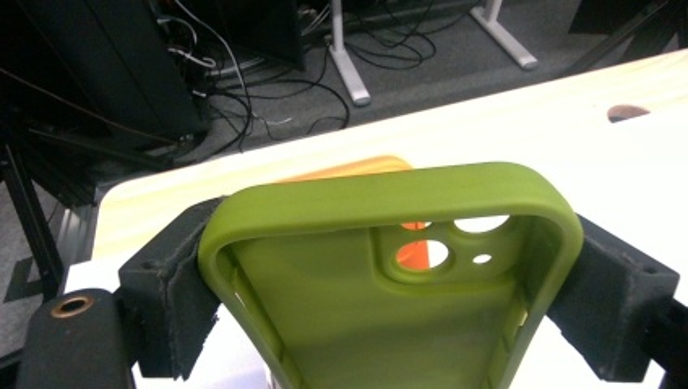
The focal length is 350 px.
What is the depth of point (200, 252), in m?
0.069
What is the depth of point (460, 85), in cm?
147.2
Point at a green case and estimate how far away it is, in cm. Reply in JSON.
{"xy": [357, 321], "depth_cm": 9.2}
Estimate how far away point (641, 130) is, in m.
0.335
